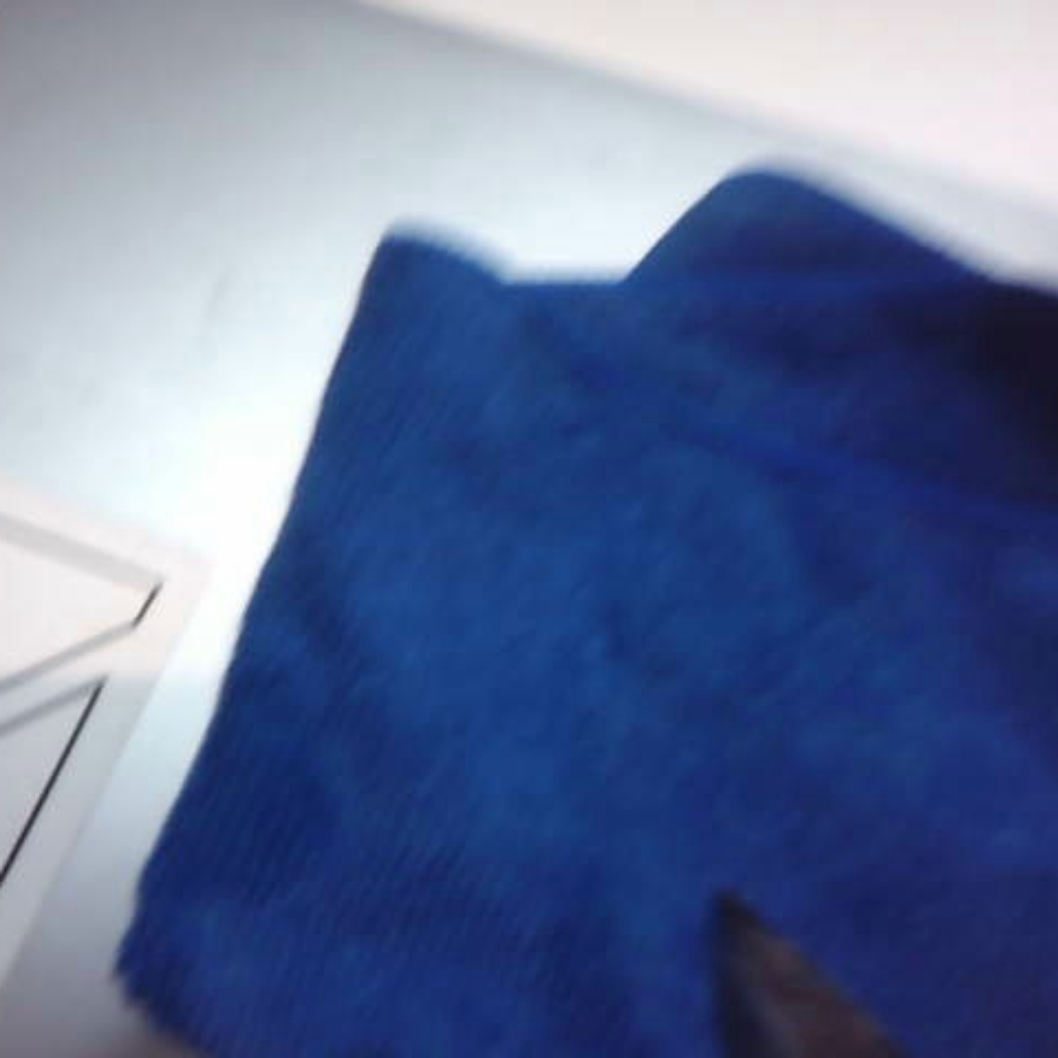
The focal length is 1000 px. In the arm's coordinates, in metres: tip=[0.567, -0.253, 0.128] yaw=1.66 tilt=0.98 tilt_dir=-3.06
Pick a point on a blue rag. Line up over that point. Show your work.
Blue rag: at (682, 585)
Where the gripper would land: (333, 960)
Gap right in the picture ≈ 0.049 m
Gap up in the picture ≈ 0.052 m
Picture right, in the arm's axes = (cos(yaw), sin(yaw)) = (cos(1.66), sin(1.66)) = (-0.089, 0.996)
Picture up, in the arm's axes = (-sin(yaw), cos(yaw)) = (-0.996, -0.089)
Move = gap right × picture right + gap up × picture up = 0.049 × (-0.089, 0.996) + 0.052 × (-0.996, -0.089) = (-0.056, 0.044) m
New position = tip + move = (0.567, -0.253) + (-0.056, 0.044) = (0.511, -0.209) m
Distance to move = √((-0.056)² + 0.044²) = 0.071 m
Lined up before moving (within 0.02 m)? 0.071 ≥ 0.02, so no
